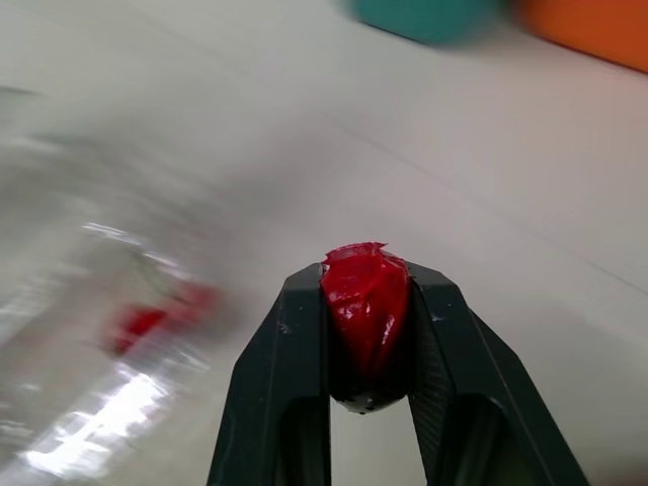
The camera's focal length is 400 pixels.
Q: I want to know how far the cherry at [366, 299] is from pixel [85, 402]. I need it in centimetres. Round it. Reply in plain English.
A: 21 cm
Q: How far is pixel [161, 264] from me, looking through this camera in centimetres? Round it. Reply in plain English.
A: 25 cm.
Q: Estimate how far pixel [56, 447] lies from pixel [161, 264] in the physical scene. I need it in centimetres. Round it. Reply in plain English.
A: They're about 11 cm apart.
Q: What depth does the camera see pixel [78, 347] at in centimetres? Round it. Reply in plain English.
A: Close to 22 cm.
Q: distance from camera to the cherry at [366, 299] in centimetres? Round it. Reply in plain English.
A: I'd say 7 cm.
Q: Looking at this photo, what's the depth of pixel [464, 349] in centimetres? Round it. Reply in plain English.
A: Maybe 6 cm.
Q: Say the depth of pixel [97, 334]. I need it in centimetres. Round it. Reply in plain English.
A: Estimated at 23 cm.
Q: Estimate depth: pixel [85, 402]. I need it in centimetres. Round it. Reply in plain English.
A: Approximately 21 cm.
